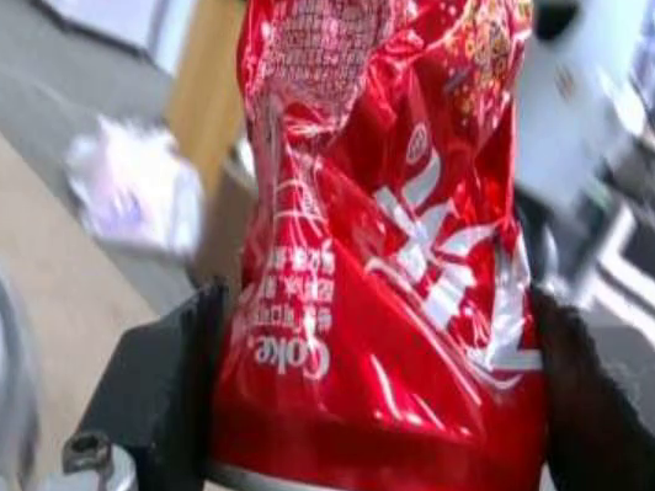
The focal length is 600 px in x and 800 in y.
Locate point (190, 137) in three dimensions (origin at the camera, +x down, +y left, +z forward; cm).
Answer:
(-21.1, 36.2, 160.6)

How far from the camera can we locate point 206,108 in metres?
1.578

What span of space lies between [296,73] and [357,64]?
0.036ft

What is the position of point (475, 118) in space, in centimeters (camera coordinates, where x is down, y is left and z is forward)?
(-1.6, -2.6, 10.6)

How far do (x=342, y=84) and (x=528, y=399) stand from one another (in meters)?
0.051

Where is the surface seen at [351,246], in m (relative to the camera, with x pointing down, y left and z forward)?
(0.000, -0.004, 0.096)

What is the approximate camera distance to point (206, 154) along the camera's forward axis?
155.1cm

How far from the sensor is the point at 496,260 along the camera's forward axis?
10.6 centimetres

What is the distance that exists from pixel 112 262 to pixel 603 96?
100.8cm

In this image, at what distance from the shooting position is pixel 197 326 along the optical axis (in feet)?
0.353

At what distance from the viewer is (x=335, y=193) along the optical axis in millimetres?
99

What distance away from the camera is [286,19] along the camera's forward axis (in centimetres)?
10.9

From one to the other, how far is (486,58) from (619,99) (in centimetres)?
111.5

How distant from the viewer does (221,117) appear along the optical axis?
5.040 ft

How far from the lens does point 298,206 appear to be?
9.7cm

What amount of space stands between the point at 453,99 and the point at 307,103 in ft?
0.082

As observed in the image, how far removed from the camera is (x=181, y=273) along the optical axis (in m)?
1.442
